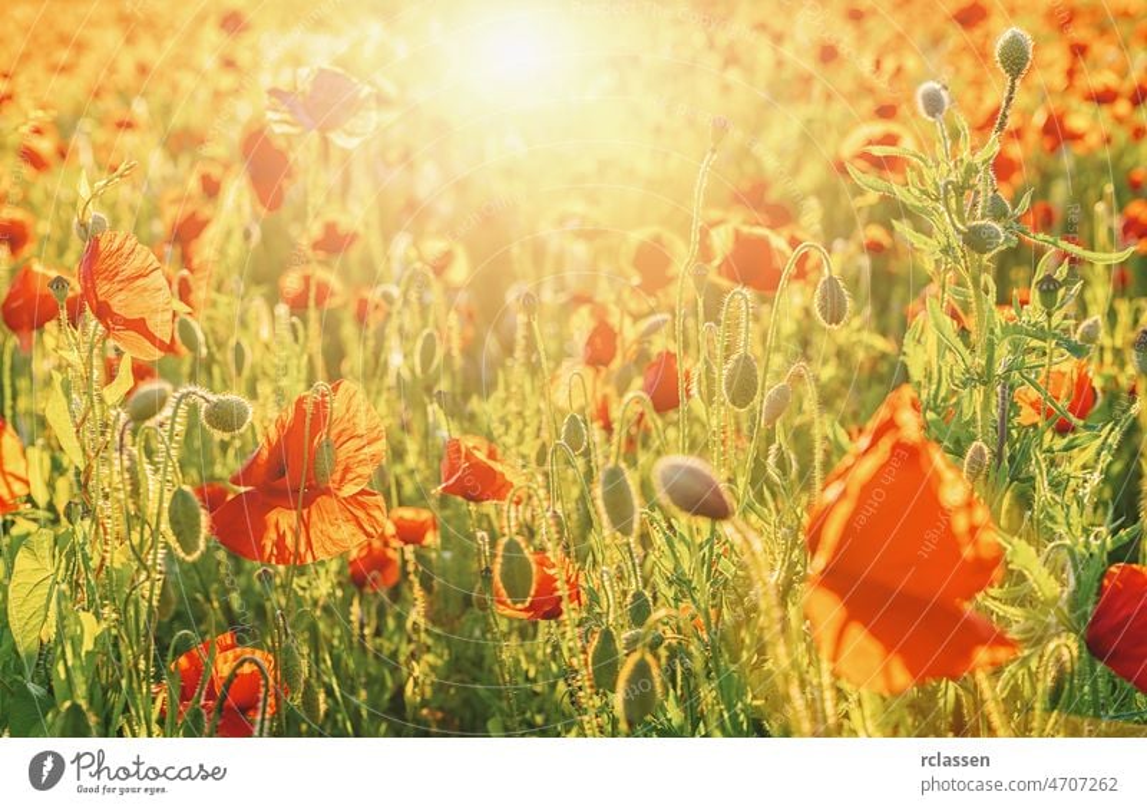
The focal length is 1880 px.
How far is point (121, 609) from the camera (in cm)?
52.0
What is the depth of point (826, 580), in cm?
46.4
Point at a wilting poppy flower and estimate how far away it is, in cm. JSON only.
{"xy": [902, 560], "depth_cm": 45.8}
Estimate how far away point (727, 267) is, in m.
0.62
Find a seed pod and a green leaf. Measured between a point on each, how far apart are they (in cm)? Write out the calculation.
Seed pod: at (638, 689), depth ≈ 48.7 cm
Green leaf: at (63, 421), depth ≈ 53.0 cm
Gap across the image ≈ 17.5 cm
Depth gap = 53.0 − 48.7 = 4.3 cm
Distance = √(gap across the image² + depth gap²) = √(17.5² + 4.3²) = 18.0 cm
